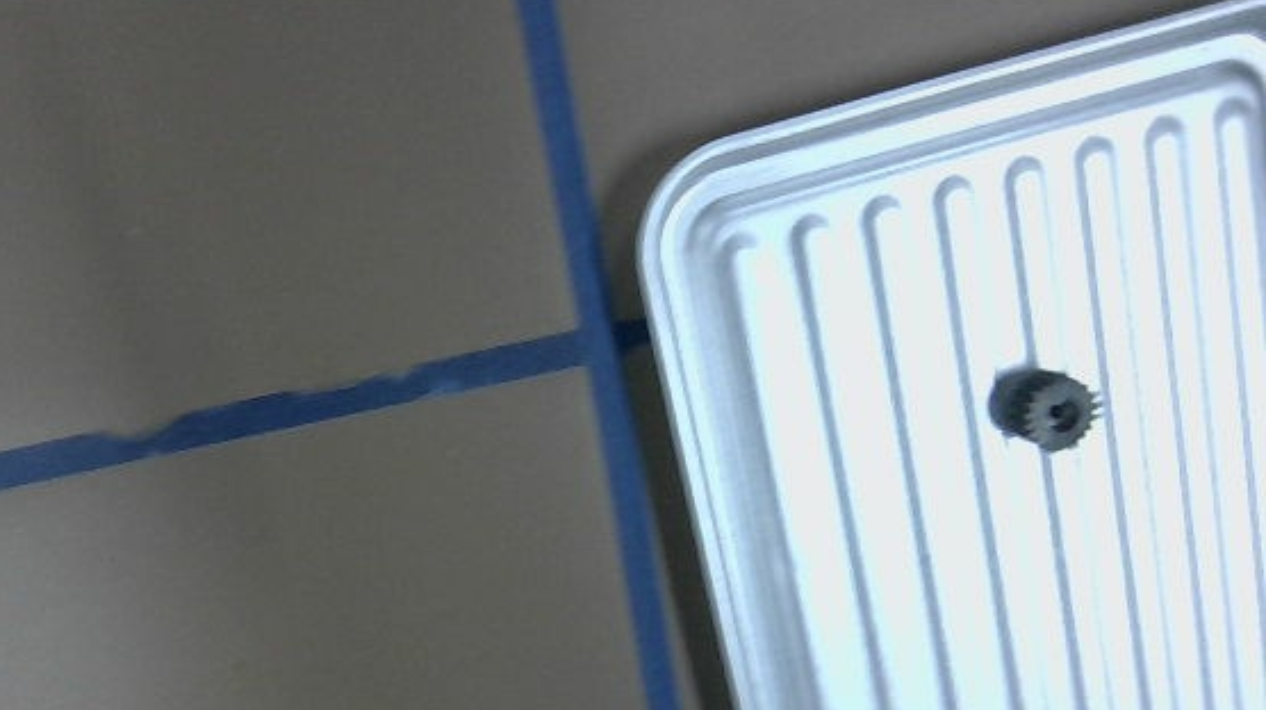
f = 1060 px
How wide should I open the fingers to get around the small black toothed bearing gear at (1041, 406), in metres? Approximately 0.020m
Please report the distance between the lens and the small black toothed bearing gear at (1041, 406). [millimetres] Approximately 298mm
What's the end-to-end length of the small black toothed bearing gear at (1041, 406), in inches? Approximately 1.1in
